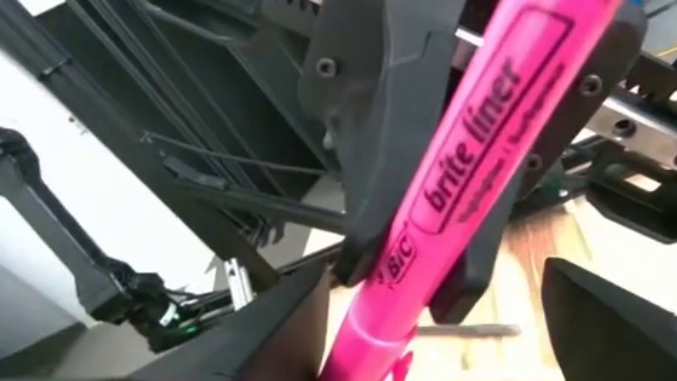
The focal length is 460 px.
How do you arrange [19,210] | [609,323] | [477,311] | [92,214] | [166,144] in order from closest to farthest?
[609,323] < [477,311] < [166,144] < [19,210] < [92,214]

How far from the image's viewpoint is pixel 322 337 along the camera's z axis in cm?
9.3

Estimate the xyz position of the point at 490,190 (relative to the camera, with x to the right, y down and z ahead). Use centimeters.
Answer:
(2.4, 0.0, 7.1)

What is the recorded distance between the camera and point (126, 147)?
0.556m

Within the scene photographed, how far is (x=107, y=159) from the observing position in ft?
9.285

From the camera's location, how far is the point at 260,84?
8.600 ft

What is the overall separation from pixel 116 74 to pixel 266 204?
2.406m

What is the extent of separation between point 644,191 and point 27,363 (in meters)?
3.987

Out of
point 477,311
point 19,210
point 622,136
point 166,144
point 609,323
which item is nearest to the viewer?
point 609,323

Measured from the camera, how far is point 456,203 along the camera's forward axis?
2.82 inches

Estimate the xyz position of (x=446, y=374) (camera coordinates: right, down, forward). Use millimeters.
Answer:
(100, 171, 414)

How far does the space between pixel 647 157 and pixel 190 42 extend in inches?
104.64

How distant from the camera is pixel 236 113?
8.796ft

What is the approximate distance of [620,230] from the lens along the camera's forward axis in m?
0.413

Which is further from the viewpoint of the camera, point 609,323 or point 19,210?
point 19,210

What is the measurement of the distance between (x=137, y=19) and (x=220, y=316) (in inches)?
85.03

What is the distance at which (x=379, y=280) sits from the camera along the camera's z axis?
0.084 meters

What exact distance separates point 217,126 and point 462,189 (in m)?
2.725

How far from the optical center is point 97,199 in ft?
9.339

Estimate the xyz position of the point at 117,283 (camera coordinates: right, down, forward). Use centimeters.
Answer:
(-32.7, 13.9, 72.6)

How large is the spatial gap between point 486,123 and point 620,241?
0.421m

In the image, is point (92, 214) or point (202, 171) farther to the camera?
point (92, 214)

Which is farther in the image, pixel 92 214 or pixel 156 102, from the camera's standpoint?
pixel 92 214
